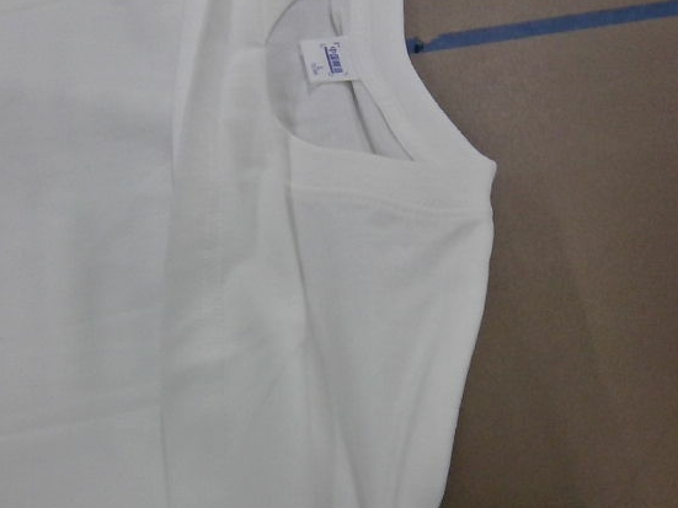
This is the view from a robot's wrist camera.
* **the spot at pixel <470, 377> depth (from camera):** 8.9 inches
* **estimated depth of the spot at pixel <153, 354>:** 9.5 inches
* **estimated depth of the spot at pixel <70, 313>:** 9.9 inches
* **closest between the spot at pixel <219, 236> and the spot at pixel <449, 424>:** the spot at pixel <449, 424>
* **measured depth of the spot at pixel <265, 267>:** 9.4 inches
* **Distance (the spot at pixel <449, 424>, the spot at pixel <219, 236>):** 4.9 inches
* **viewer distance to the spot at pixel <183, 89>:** 11.0 inches
